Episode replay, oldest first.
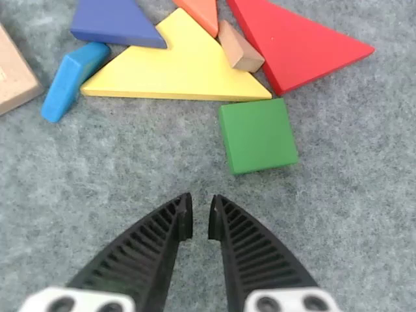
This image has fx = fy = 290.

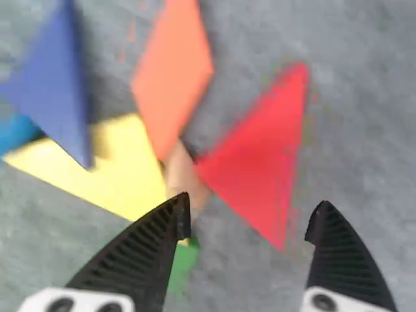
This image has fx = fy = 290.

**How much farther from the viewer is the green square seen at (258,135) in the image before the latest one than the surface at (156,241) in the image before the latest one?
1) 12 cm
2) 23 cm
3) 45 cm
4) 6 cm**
4) 6 cm

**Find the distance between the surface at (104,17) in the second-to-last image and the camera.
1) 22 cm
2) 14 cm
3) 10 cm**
2) 14 cm

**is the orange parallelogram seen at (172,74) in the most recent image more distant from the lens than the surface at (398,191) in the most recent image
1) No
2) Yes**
1) No

